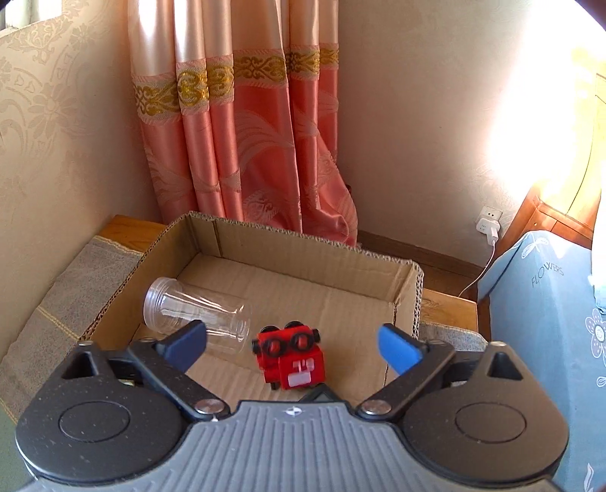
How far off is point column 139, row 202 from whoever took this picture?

463 mm

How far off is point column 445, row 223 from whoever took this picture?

939 mm

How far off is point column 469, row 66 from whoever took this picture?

542 mm

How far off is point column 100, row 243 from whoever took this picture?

350 mm

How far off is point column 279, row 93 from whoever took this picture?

448 mm

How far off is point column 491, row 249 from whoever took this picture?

874 mm

